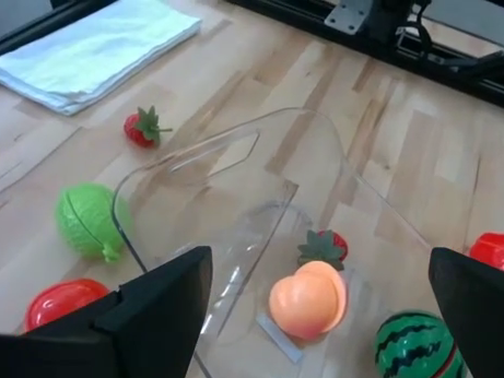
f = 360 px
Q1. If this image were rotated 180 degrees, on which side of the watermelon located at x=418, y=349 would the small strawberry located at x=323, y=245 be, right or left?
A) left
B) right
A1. B

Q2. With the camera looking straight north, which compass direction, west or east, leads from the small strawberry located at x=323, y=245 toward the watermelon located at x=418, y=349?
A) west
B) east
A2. B

